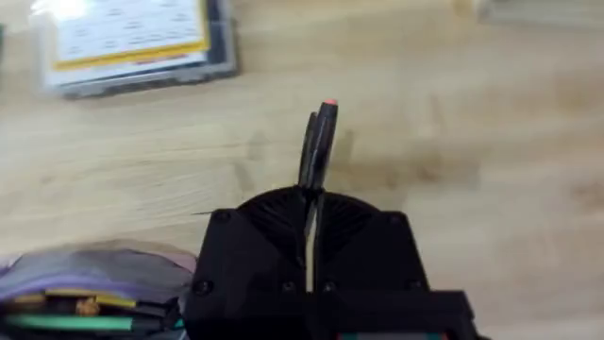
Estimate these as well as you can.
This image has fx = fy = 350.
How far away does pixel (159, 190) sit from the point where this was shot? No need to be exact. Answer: Roughly 35 cm
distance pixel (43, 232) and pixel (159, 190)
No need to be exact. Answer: Roughly 13 cm
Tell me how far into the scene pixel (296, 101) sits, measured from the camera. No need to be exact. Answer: Roughly 36 cm
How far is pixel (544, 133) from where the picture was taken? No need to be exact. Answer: Roughly 34 cm
